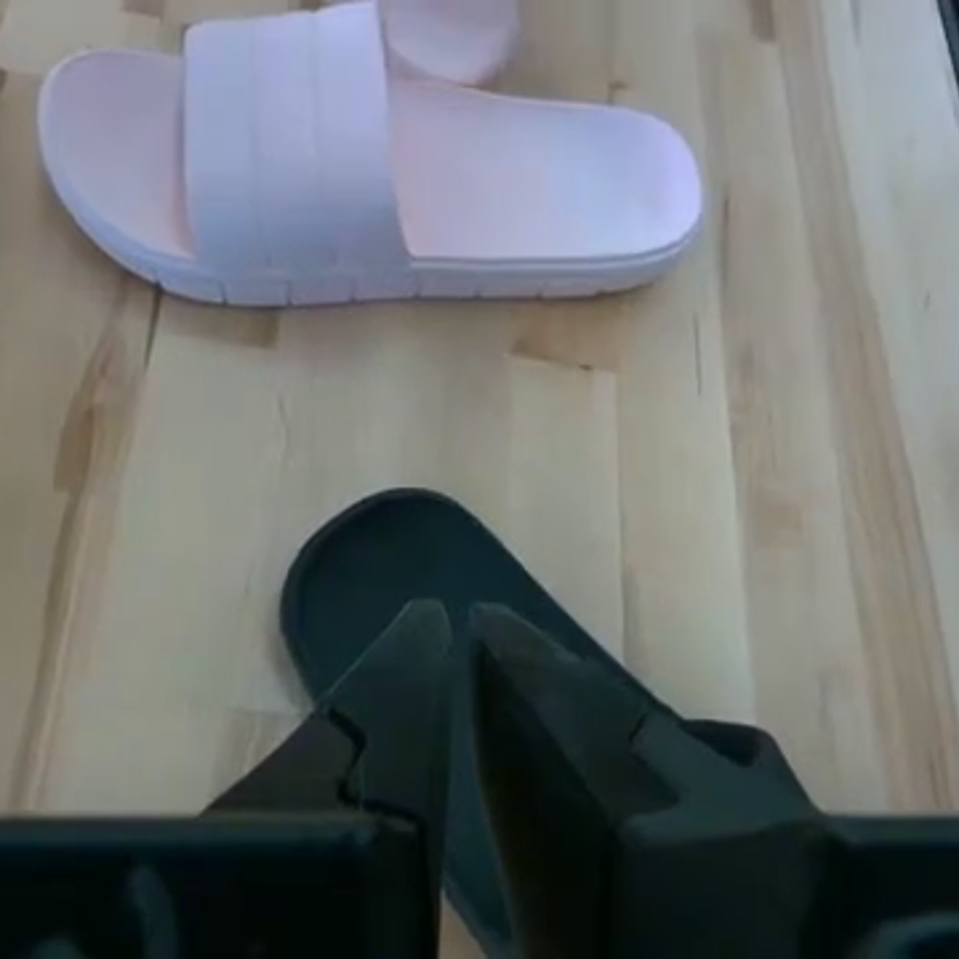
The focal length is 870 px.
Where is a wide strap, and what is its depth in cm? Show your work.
Pixel: (286, 83)
Edges: (184, 155), (388, 132)
Span in the image = sqrt((388 - 184)^2 + (155 - 132)^2) = 205 px
Actual span: about 6.9 cm
Depth = focal length * actual span / span in the image = 870 * 6.9 / 205 = 29.3 cm
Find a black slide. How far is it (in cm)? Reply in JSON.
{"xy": [406, 550], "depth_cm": 27.0}
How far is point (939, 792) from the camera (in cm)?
29.4
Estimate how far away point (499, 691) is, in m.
0.08
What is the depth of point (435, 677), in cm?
8.2
